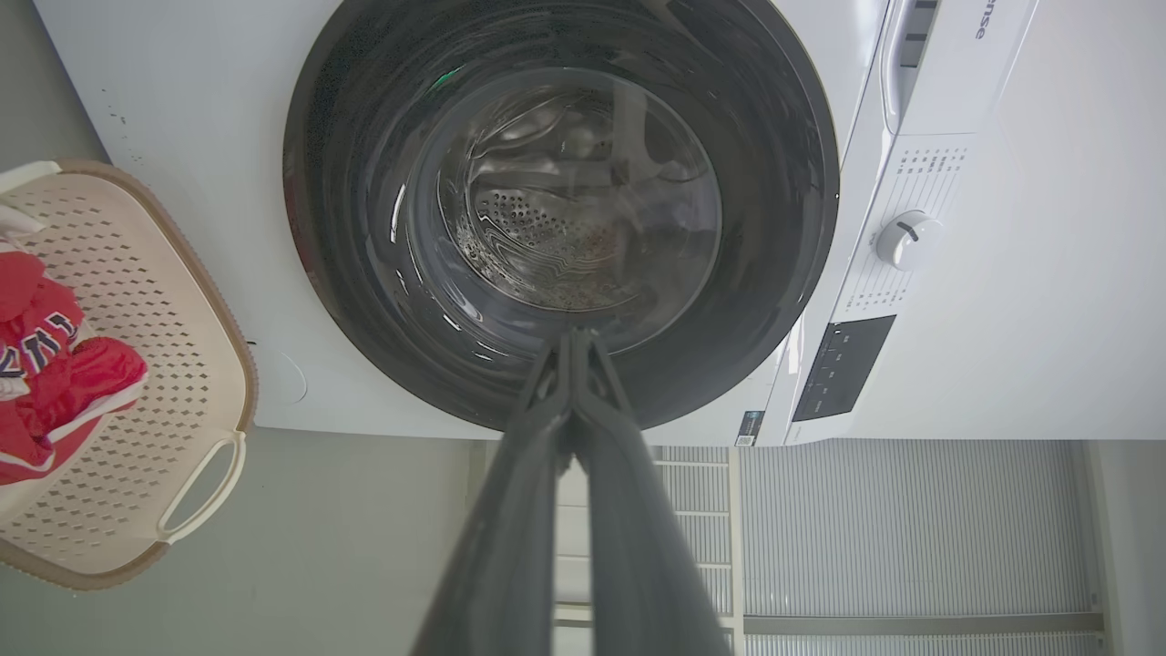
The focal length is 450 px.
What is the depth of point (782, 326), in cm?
44.4
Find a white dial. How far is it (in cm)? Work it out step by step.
Position in the image: (913, 233)
Edge pixels: (893, 266), (925, 213)
Size in the image = √((925 − 893)² + (266 − 213)²) = 62 px
True size ≈ 5.8 cm
Distance from the camera = focal length × true size ÷ size in the image = 450 × 5.8 ÷ 62 = 42.1 cm
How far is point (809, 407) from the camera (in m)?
0.56
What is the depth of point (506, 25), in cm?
33.6
